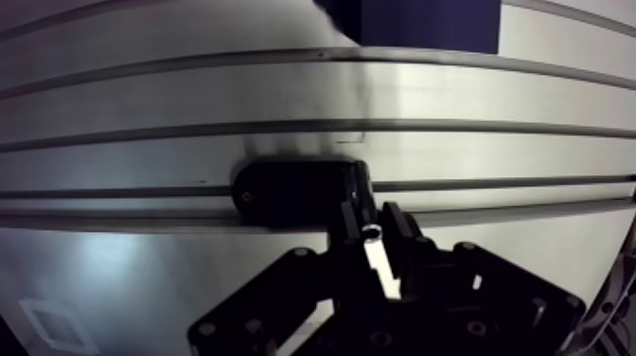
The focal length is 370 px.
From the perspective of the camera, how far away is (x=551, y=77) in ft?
0.759

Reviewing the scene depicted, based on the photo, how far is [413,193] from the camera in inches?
10.97

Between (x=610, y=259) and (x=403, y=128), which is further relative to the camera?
(x=610, y=259)

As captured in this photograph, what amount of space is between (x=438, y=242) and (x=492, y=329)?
8.55 inches

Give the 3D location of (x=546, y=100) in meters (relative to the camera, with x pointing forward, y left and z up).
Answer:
(0.241, -0.196, 0.065)

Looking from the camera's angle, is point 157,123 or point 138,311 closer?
point 157,123

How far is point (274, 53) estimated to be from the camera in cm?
23.3

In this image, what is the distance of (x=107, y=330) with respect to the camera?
0.343 meters

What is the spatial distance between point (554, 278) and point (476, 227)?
145 millimetres

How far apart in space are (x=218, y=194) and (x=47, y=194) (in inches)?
6.78

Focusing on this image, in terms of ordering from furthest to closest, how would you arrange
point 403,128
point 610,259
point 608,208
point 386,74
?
point 610,259
point 608,208
point 403,128
point 386,74

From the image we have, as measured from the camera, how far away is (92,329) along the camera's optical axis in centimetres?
34.3

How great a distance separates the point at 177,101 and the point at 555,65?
294mm

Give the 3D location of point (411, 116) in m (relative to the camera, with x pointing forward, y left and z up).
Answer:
(0.249, -0.076, 0.046)

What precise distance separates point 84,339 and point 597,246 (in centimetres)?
60.5

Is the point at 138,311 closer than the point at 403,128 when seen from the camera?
No

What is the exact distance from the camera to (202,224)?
284 millimetres

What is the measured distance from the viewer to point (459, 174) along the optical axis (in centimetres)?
27.1

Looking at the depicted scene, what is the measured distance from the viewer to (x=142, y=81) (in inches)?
9.24

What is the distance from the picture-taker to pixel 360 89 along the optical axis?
0.241 metres

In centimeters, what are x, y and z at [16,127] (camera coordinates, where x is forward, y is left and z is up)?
(24.5, 25.5, 4.8)

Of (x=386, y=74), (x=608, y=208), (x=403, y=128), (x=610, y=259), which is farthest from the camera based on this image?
(x=610, y=259)

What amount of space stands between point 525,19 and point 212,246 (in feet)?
0.995
